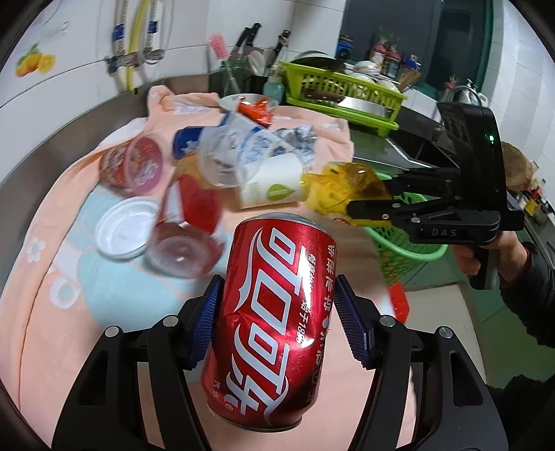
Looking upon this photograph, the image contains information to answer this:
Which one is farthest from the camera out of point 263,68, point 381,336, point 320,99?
point 263,68

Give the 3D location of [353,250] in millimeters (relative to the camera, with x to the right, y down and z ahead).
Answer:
(90, 33, 248)

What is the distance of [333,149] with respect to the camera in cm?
45.6

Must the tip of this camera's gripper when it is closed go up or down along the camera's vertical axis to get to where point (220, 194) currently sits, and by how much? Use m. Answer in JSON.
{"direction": "up", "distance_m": 0.065}

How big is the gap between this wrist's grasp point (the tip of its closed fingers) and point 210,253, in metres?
0.070

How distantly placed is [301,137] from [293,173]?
10.6 centimetres

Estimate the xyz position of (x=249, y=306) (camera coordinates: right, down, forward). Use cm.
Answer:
(-1.2, 3.4, 8.4)

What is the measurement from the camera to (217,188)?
20.8 cm

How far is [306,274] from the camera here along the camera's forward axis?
0.306 feet

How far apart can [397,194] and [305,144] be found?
0.198 metres

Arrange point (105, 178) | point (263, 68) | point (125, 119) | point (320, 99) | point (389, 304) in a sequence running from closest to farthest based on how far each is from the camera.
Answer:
point (389, 304) → point (105, 178) → point (125, 119) → point (320, 99) → point (263, 68)

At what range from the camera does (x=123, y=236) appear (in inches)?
8.29

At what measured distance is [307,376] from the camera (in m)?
0.072

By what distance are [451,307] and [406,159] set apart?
3.935 ft

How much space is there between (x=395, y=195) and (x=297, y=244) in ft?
0.526

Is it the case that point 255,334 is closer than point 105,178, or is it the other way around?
point 255,334

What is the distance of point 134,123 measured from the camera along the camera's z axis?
0.379 m

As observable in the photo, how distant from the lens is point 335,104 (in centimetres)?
56.1

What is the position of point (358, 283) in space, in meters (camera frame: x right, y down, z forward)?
(0.086, 0.065, 0.217)

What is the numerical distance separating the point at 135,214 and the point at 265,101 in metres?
0.276

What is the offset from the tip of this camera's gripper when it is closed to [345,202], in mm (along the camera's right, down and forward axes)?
(61, -55, 59)

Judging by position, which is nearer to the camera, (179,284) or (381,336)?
(381,336)

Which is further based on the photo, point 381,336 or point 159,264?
point 159,264

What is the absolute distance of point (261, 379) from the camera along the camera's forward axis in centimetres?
6.6

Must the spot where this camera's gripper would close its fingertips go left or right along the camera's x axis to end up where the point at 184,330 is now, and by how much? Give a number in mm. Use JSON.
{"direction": "left", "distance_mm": 37}

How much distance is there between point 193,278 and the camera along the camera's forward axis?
0.194m

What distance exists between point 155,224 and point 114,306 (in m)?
0.101
